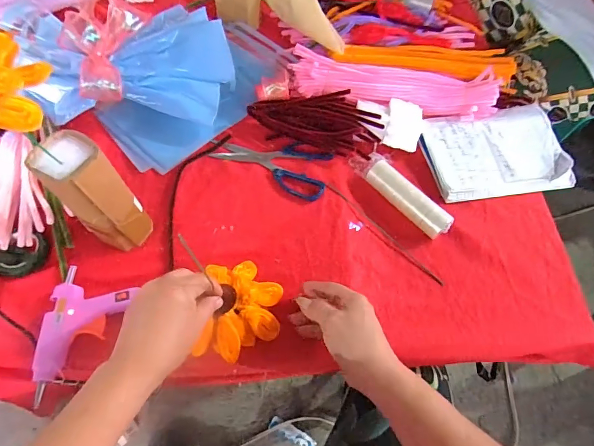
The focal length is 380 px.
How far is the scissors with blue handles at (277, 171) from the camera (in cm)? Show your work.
Edges: (210, 154), (326, 187)
Physical size ≈ 17.2 cm
Apparent size = √((326 - 210)² + (187 - 154)²) = 121 px
Depth = focal length · physical size / apparent size = 380 · 17.2 / 121 = 54.0 cm
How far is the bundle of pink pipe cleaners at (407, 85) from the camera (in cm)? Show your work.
Edges: (288, 66), (499, 94)
Physical size ≈ 32.1 cm
Apparent size = √((499 - 288)² + (94 - 66)²) = 213 px
Depth = focal length · physical size / apparent size = 380 · 32.1 / 213 = 57.3 cm
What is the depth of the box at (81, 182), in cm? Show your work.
Edges: (46, 138), (139, 246)
Physical size ≈ 15.8 cm
Apparent size = √((139 - 46)² + (246 - 138)²) = 143 px
Depth = focal length · physical size / apparent size = 380 · 15.8 / 143 = 42.0 cm
